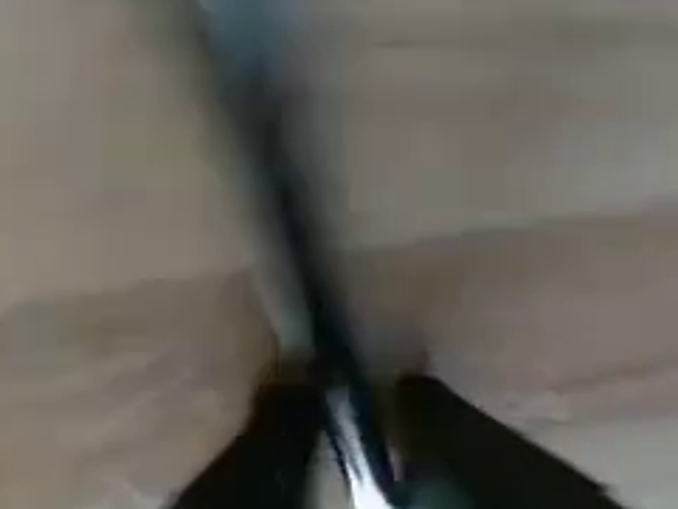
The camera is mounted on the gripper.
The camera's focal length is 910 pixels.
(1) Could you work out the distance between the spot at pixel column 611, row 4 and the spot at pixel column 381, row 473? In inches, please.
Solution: It comes to 2.2 in.
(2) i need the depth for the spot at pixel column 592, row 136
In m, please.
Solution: Estimated at 0.091 m.
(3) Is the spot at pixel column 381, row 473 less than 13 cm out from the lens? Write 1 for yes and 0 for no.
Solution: 1
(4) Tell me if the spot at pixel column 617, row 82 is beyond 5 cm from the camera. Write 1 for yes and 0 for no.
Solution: 1
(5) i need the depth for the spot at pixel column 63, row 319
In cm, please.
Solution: The spot at pixel column 63, row 319 sits about 8.8 cm away.
